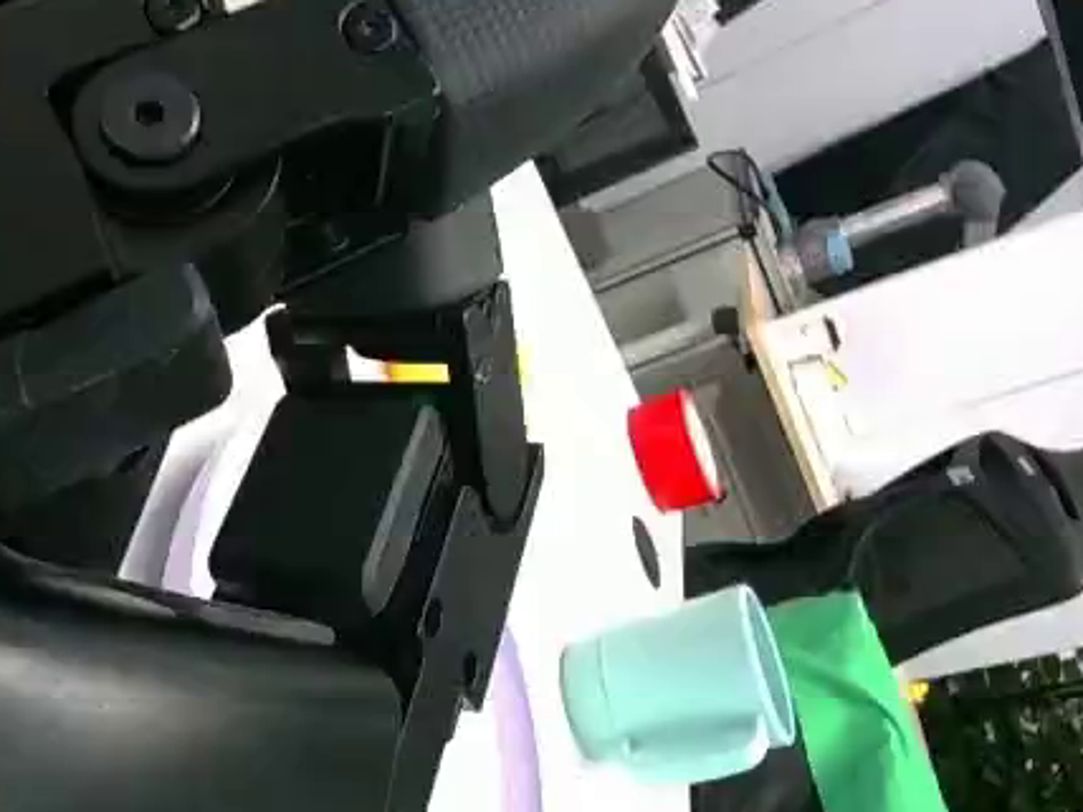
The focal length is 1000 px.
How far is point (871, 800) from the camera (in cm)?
92.9
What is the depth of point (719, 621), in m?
0.468
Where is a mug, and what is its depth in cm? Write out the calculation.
Position in the image: (679, 694)
Endpoints: (574, 737), (782, 663)
Span in the image = √((782 - 574)² + (737 - 663)²) = 221 px
Actual span ≈ 10.9 cm
Distance from the camera = focal length × actual span / span in the image = 1000 × 10.9 / 221 = 49.3 cm
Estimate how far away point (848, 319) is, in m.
1.874
